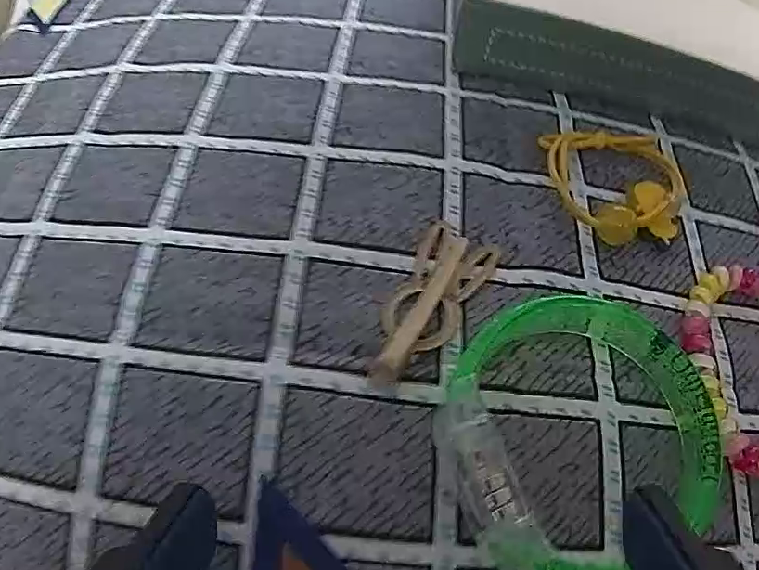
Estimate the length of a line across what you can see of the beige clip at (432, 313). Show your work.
Real span: about 1.9 cm
Endpoints: (396, 293), (458, 327)
Apparent span = sqrt((458 - 396)^2 + (327 - 293)^2) = 71 px
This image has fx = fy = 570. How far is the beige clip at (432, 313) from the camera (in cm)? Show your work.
Distance from the camera = focal length * real span / apparent span = 570 * 1.9 / 71 = 15.3 cm
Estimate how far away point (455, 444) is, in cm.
12.5
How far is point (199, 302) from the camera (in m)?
0.145
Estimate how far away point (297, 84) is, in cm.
19.0
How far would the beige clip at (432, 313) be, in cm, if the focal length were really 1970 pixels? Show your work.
Distance from the camera = focal length * real span / apparent span = 1970 * 1.9 / 71 = 52.7 cm
